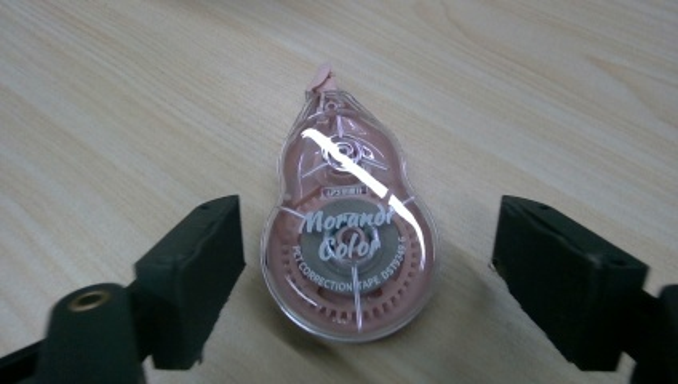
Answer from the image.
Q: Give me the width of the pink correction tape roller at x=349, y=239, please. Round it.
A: 5 centimetres
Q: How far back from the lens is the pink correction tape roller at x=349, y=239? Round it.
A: 10 centimetres
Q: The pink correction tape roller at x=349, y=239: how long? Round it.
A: 7 centimetres
